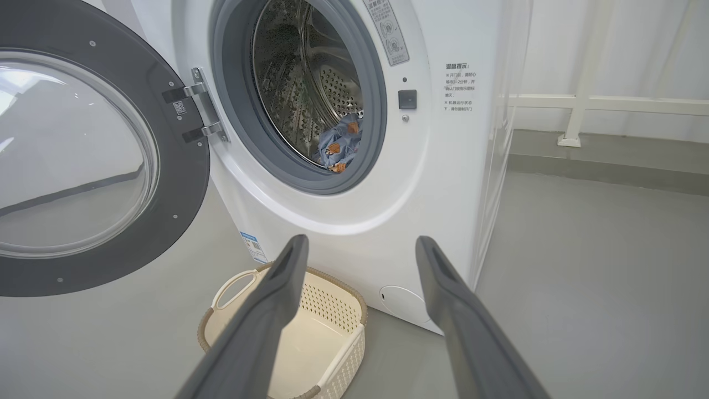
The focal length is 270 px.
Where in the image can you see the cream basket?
(288, 332)

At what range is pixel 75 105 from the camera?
0.382 meters

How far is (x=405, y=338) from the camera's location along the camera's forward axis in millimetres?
574

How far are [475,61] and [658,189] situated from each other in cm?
104.4

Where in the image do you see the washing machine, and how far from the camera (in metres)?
(443, 183), 0.346 metres

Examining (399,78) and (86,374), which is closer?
(399,78)

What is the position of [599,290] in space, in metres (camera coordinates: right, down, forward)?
(0.552, 0.158, 0.592)

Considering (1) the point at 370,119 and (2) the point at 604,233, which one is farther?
(2) the point at 604,233

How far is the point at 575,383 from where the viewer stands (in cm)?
45.4

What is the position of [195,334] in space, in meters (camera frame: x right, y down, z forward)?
(-0.380, 0.275, 0.651)

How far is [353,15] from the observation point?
0.305m

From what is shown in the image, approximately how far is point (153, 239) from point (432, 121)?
0.542 metres

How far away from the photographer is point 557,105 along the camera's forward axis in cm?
98.6

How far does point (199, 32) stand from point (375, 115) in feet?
1.112

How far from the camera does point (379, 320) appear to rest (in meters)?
0.614

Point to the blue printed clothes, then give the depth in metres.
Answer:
(338,146), 0.552 metres

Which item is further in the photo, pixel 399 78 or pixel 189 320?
pixel 189 320

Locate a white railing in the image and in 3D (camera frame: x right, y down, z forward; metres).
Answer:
(576, 105), at (0.802, -0.414, 0.952)

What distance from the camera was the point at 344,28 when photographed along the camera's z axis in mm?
315

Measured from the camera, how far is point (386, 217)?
1.425 feet

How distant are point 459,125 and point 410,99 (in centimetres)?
6.9
